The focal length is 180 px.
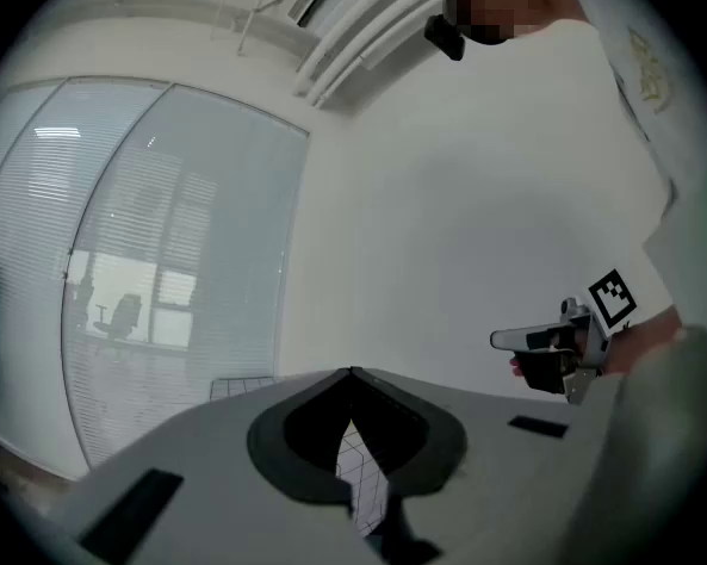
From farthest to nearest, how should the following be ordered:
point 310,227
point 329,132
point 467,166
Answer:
point 329,132 > point 310,227 > point 467,166

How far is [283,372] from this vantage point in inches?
32.52

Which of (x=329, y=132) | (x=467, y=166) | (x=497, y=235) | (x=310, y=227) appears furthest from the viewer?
(x=329, y=132)

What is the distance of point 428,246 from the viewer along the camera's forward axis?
63.0 centimetres

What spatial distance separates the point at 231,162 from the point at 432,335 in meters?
1.25

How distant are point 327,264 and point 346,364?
0.58m

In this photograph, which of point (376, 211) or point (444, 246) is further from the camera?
point (376, 211)

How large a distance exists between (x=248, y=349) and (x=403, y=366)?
69.2 cm

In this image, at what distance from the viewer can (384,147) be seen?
36.52 inches

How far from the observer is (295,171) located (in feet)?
3.27

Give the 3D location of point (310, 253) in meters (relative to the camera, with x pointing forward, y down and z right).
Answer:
(1.012, -0.170, -0.247)

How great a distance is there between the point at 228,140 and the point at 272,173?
1.125ft

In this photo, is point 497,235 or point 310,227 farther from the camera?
point 310,227

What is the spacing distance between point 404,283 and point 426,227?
231mm

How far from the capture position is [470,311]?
0.48 metres

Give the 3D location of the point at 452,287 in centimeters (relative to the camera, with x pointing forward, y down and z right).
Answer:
(53.5, 1.7, 31.5)

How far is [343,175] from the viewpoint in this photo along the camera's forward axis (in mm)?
1247

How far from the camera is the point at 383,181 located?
884 mm

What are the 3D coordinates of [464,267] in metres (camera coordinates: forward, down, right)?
(0.514, -0.046, 0.346)

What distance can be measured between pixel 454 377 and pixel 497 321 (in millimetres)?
204

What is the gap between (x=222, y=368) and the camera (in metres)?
0.66

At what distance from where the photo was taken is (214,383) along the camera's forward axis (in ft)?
1.89
